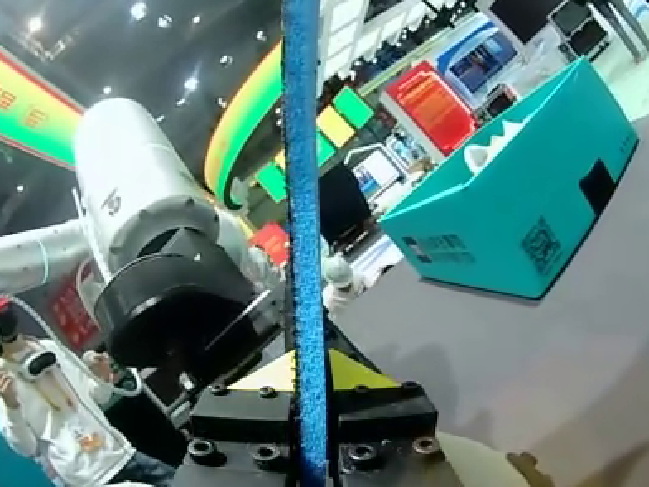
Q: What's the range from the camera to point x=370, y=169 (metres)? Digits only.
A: 8.21
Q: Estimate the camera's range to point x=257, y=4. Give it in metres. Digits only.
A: 6.07
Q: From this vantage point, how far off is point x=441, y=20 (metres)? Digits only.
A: 7.79
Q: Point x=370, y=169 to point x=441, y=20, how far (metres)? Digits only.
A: 4.79
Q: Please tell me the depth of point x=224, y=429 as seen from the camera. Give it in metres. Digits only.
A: 0.08
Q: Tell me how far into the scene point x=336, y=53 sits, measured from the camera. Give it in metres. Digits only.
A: 8.27
